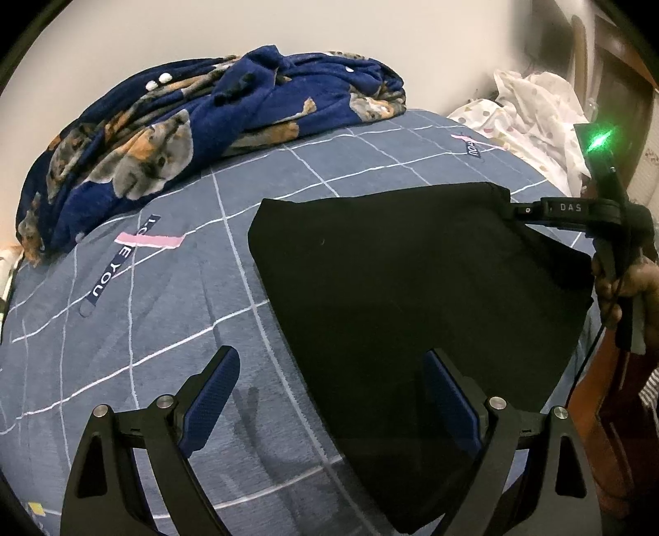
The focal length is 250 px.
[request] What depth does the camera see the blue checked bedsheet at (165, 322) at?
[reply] It's roughly 0.180 metres from the lens.
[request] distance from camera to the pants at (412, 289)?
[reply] Around 0.160 metres.
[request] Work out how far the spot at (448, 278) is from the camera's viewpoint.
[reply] 0.165 metres from the camera.
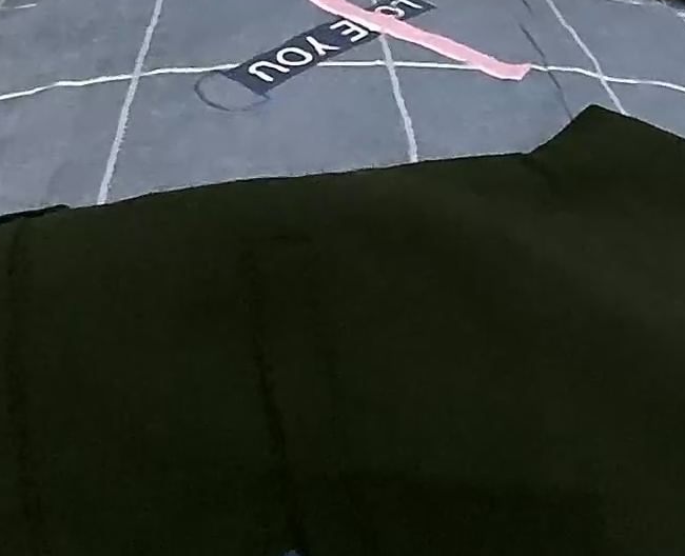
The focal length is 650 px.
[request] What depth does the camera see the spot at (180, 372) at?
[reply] It's roughly 0.159 metres from the lens.
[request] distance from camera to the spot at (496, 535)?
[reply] Around 0.143 metres.
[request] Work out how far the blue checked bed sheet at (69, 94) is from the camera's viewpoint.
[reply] 0.281 metres from the camera.
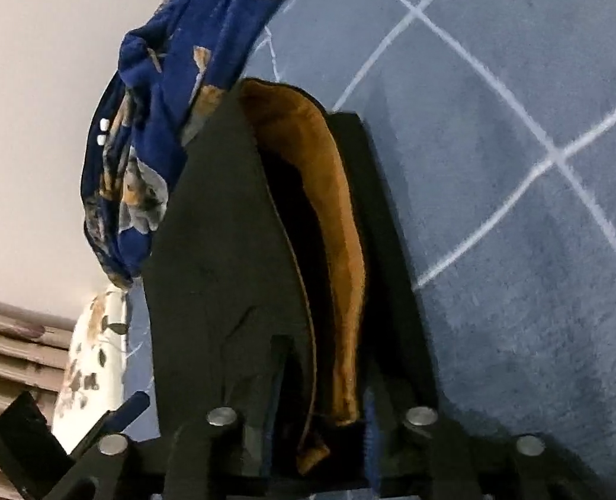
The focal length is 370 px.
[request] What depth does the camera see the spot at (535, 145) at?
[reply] It's roughly 0.092 metres from the lens.
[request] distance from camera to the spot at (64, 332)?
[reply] Around 1.127 metres.
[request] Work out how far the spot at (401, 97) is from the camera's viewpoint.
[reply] 0.150 metres from the camera.
